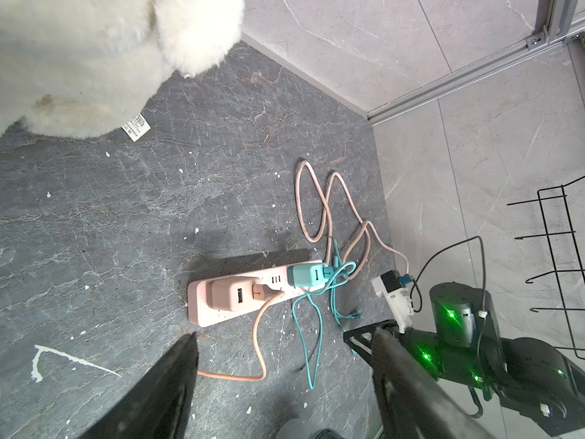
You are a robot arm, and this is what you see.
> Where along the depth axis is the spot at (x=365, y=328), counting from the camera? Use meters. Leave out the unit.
0.451
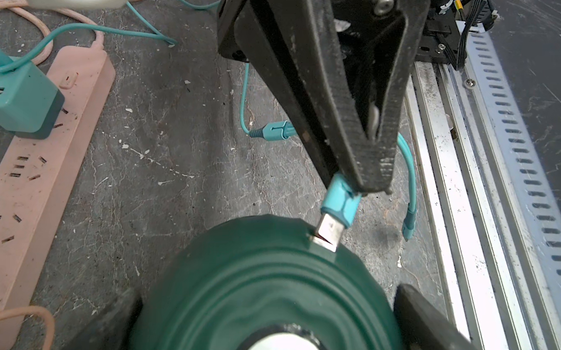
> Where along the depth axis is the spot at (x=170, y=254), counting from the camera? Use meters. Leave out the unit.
0.222
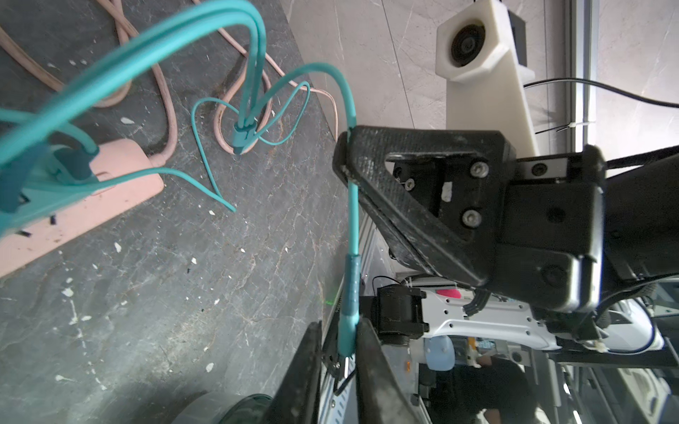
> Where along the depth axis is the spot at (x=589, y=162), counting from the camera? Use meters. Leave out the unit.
0.094
